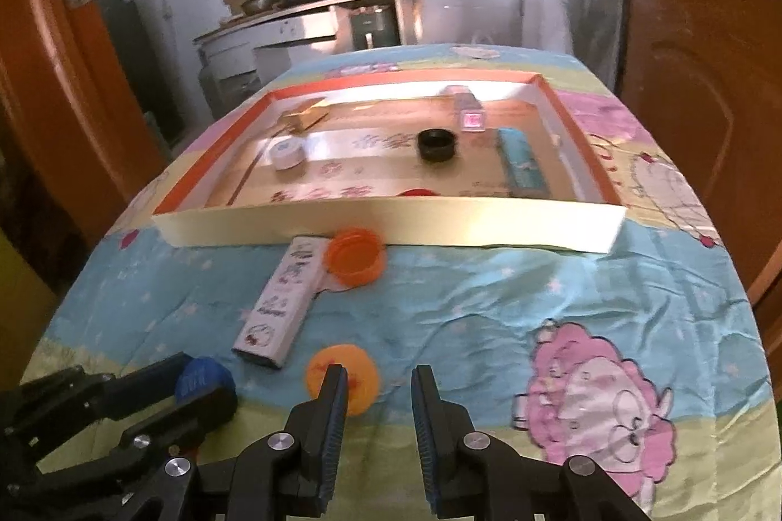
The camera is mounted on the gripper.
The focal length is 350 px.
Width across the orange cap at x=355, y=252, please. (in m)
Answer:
0.033 m
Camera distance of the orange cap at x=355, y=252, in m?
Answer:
0.180 m
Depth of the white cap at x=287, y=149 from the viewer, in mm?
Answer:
253 mm
